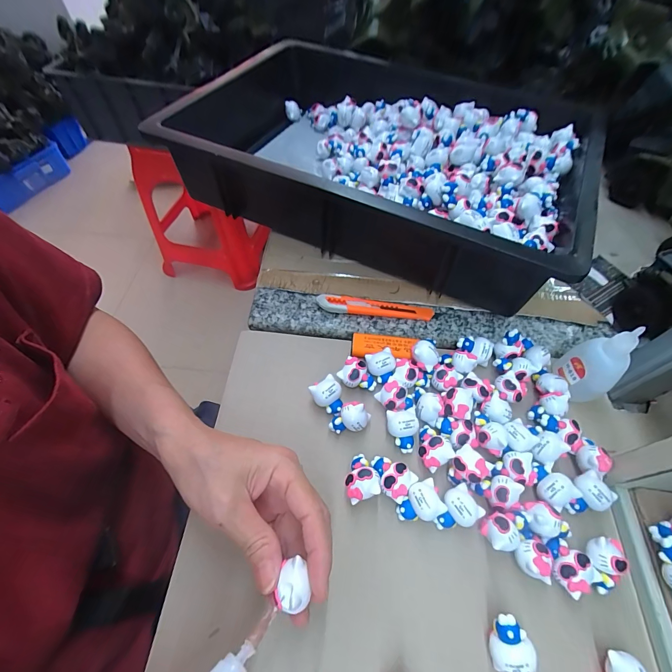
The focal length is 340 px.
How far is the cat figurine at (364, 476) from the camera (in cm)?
26.3
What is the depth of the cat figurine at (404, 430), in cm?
28.1
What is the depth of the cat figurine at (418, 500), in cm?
25.3
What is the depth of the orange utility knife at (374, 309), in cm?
35.1
